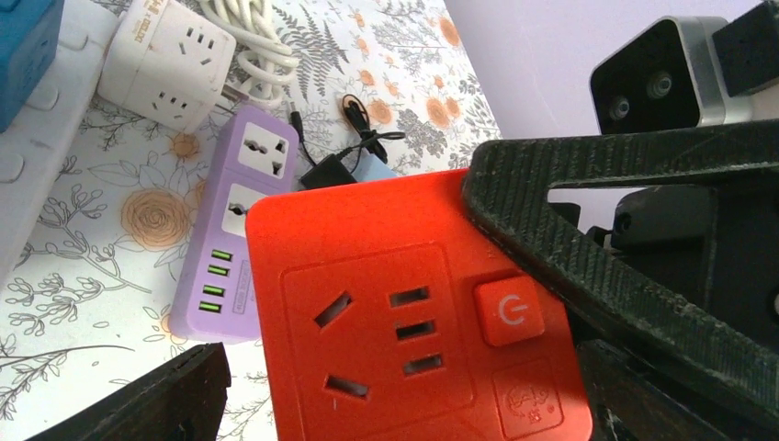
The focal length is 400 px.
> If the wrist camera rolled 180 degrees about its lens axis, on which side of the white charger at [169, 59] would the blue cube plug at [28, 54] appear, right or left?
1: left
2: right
2
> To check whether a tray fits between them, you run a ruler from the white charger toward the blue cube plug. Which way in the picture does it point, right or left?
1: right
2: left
2
